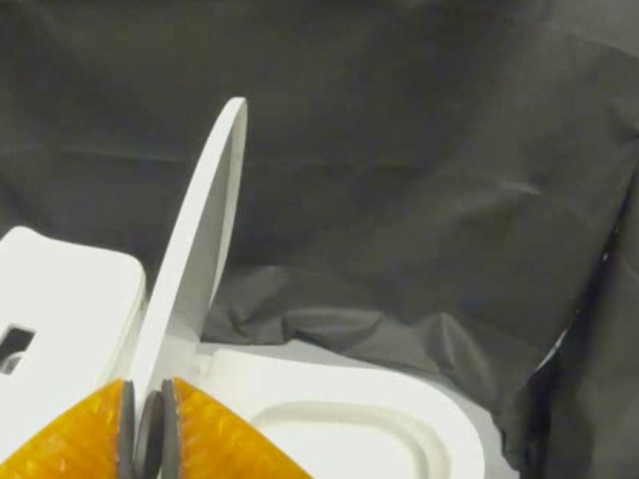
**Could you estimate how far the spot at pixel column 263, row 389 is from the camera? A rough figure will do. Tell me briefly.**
Around 56 cm.

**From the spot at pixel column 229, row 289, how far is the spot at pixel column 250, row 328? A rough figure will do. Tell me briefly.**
15 cm or so.

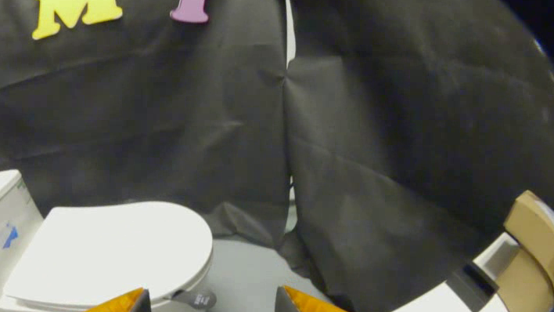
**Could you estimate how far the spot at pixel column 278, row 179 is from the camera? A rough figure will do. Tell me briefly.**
Around 109 cm.

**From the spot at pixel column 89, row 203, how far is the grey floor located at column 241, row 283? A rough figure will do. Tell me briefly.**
82 cm or so.

